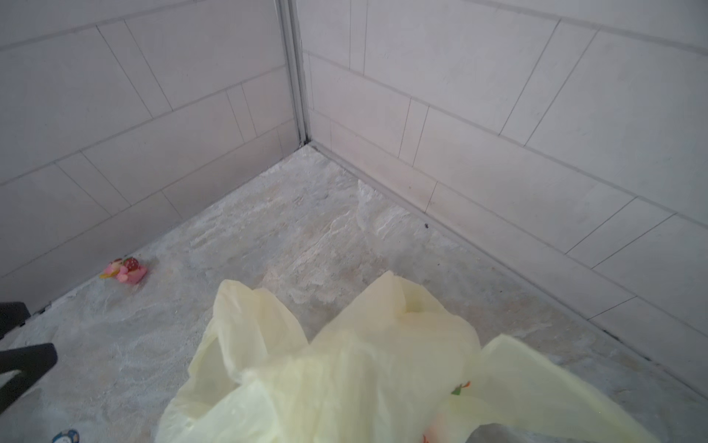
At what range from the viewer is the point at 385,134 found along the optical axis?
0.513 m

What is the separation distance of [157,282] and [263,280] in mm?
202

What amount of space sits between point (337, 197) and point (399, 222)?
154 millimetres

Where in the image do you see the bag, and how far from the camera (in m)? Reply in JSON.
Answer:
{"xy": [345, 364], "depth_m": 0.081}

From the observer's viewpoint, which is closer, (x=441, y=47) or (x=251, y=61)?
(x=441, y=47)

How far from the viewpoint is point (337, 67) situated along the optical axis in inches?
19.97

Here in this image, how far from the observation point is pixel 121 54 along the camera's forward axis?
40.0 cm

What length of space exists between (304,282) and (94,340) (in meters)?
0.353

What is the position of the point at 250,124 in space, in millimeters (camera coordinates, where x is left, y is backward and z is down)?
(227, -619, -258)

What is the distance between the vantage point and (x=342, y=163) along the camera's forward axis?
0.645 m

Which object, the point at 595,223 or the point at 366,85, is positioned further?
the point at 366,85

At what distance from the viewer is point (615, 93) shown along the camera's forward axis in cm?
26.1

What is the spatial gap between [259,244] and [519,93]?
48.4cm

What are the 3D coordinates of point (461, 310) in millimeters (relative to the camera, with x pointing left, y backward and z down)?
(-204, -424, 120)

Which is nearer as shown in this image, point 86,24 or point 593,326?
point 86,24

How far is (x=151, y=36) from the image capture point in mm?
414

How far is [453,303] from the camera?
431 millimetres

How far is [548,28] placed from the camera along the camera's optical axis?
26.9cm
